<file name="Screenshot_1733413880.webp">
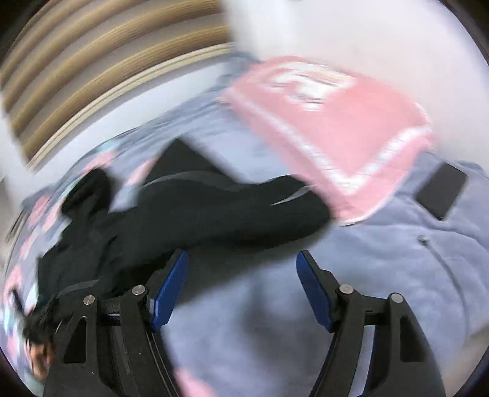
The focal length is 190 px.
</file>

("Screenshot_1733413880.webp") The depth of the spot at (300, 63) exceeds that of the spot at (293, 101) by eleven centimetres.
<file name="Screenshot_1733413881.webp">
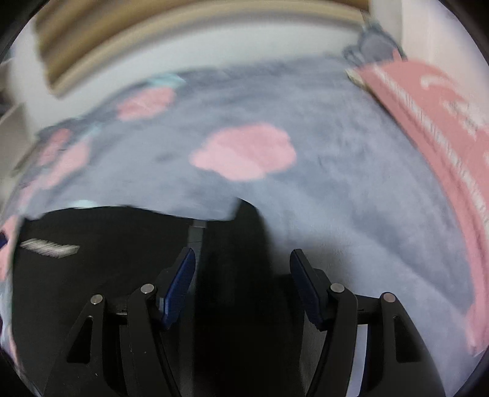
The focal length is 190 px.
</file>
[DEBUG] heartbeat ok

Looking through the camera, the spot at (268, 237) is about nineteen centimetres away.
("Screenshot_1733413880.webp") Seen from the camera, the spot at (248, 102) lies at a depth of fifty-four centimetres.
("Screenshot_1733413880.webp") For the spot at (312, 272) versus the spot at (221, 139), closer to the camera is the spot at (312, 272).
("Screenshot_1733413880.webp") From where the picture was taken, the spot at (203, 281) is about twenty-six centimetres away.
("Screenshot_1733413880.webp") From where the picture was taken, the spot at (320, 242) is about twenty-six centimetres away.
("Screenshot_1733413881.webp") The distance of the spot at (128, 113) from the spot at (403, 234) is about seventy-one centimetres.
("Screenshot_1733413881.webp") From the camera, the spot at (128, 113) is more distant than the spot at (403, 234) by thirty centimetres.
